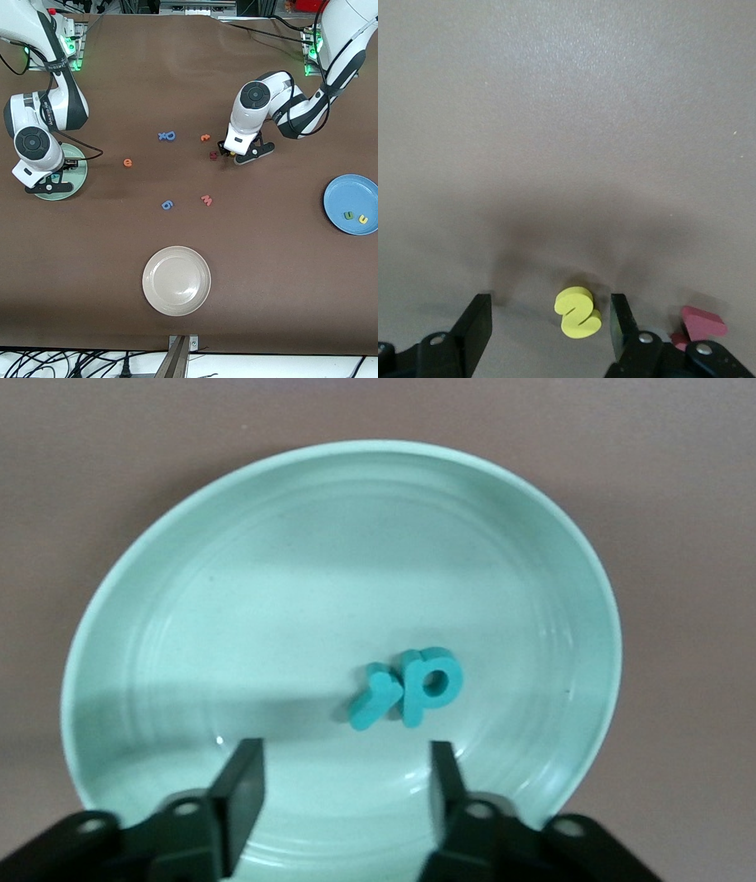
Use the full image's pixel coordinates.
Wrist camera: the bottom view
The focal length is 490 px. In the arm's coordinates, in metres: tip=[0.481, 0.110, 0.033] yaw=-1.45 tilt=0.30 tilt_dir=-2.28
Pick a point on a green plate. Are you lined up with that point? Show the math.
Green plate: at (227, 560)
Where the gripper would land: (335, 708)
Offset right in the picture ≈ -0.034 m
Offset up in the picture ≈ 0.065 m
Picture right, in the arm's axes = (cos(yaw), sin(yaw)) = (cos(-1.45), sin(-1.45)) = (0.121, -0.993)
Picture up, in the arm's axes = (-sin(yaw), cos(yaw)) = (0.993, 0.121)
Move = offset right · picture right + offset up · picture up = -0.034 · (0.121, -0.993) + 0.065 · (0.993, 0.121) = (0.060, 0.042) m
Target = tip + move = (0.481, 0.110) + (0.060, 0.042) = (0.541, 0.152) m
Distance to move = √(0.060² + 0.042²) = 0.073 m
Lined up (within 0.02 m)? 0.073 ≥ 0.02, so no
